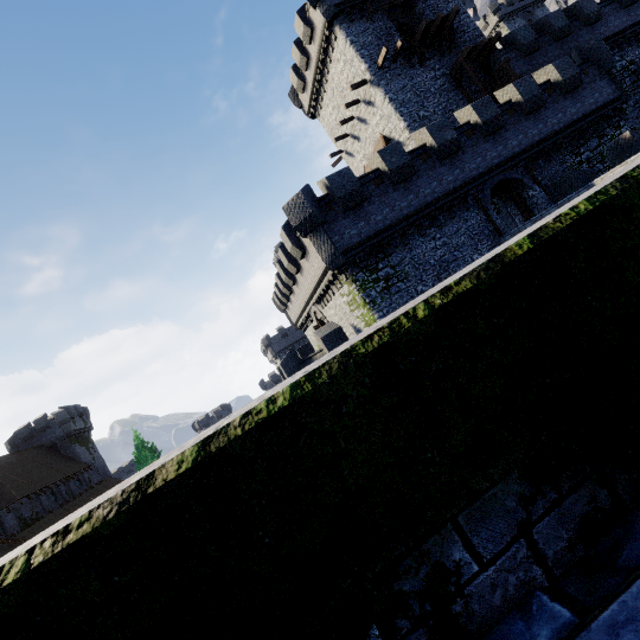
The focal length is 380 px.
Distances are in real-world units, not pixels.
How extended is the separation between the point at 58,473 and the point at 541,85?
58.3 meters

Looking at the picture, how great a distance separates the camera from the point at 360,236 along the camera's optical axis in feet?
58.7

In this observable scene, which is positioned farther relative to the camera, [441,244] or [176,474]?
[441,244]

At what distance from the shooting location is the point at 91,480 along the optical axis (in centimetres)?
5070

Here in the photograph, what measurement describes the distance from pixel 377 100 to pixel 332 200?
13.3 m

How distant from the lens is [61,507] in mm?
42063

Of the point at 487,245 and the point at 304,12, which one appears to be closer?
the point at 487,245

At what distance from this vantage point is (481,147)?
64.7ft

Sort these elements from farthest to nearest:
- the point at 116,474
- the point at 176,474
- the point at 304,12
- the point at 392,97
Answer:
the point at 116,474
the point at 304,12
the point at 392,97
the point at 176,474

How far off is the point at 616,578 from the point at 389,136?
3003cm

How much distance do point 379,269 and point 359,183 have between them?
4.19m

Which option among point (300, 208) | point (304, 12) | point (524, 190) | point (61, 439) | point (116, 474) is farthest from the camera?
point (116, 474)

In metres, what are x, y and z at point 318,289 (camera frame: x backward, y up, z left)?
(-22.96, 1.88, 0.07)

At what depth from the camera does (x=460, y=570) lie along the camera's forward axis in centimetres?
127

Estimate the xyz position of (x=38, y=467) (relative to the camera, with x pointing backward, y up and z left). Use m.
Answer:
(-43.99, -16.92, 32.37)

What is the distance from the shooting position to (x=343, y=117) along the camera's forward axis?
3129 cm

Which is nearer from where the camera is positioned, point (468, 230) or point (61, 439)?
point (468, 230)

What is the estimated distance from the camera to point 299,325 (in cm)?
3601

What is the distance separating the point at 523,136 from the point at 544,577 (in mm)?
24059

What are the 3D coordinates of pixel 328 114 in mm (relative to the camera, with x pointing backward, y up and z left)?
(-32925, 18140, -841)

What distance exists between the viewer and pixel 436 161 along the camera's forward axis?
62.9 feet

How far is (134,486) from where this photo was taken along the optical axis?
47.3 inches

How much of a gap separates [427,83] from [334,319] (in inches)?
697
